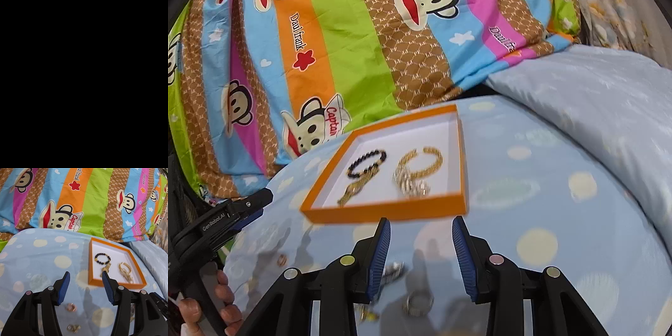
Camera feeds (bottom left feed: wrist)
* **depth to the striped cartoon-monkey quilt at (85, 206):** 37.0 centimeters
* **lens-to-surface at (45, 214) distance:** 31.0 centimeters
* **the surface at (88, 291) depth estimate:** 17.2 centimeters
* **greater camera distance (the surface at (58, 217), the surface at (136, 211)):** the surface at (136, 211)
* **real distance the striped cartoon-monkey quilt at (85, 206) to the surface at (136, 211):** 45.4 centimeters
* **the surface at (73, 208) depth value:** 35.3 centimeters
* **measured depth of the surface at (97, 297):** 16.4 centimeters
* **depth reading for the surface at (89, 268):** 22.3 centimeters
